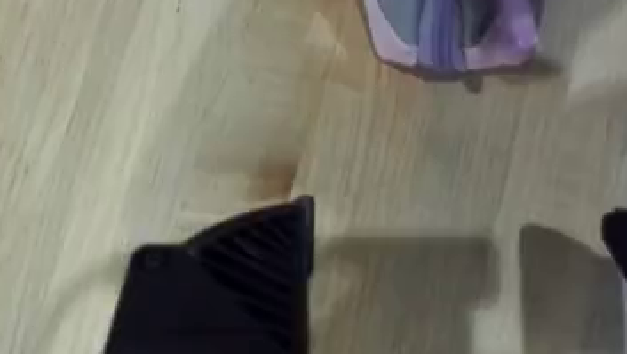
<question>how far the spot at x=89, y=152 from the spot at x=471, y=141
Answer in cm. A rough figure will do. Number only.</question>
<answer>17</answer>
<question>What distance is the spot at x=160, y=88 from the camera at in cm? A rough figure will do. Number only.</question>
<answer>30</answer>
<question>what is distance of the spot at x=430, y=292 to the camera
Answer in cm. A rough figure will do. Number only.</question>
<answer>28</answer>
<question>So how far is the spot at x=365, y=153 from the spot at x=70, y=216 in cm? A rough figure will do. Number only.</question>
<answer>13</answer>
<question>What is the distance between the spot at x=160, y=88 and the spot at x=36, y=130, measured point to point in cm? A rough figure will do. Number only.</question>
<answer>6</answer>
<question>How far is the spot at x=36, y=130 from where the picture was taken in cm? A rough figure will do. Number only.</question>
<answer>29</answer>
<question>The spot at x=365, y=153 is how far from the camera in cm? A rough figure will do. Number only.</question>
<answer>29</answer>
